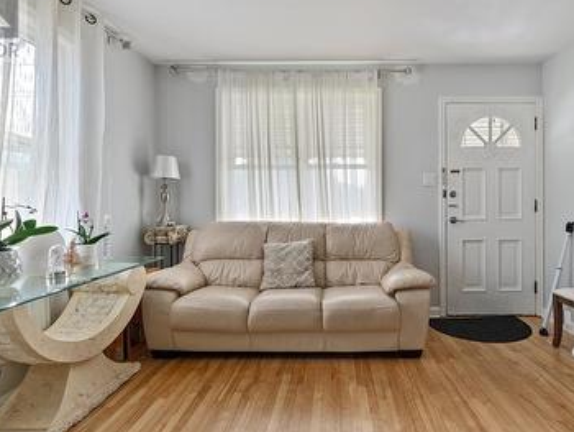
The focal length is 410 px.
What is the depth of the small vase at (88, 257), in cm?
244.6
